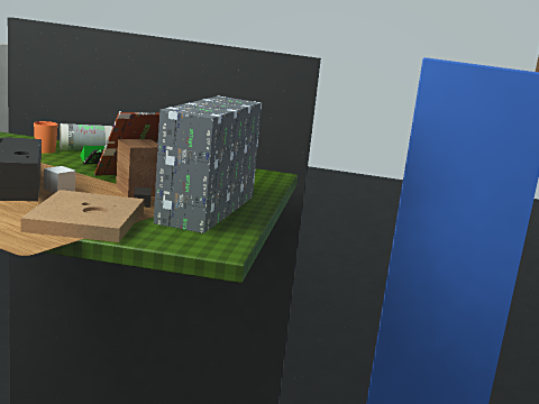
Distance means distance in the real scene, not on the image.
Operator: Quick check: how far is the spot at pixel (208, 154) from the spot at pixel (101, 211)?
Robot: 8 inches
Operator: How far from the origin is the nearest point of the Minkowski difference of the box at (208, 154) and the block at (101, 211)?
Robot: 1 inch
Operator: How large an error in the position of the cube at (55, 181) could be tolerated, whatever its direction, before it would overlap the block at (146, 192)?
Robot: 4 inches
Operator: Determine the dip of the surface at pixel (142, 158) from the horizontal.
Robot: 90 degrees
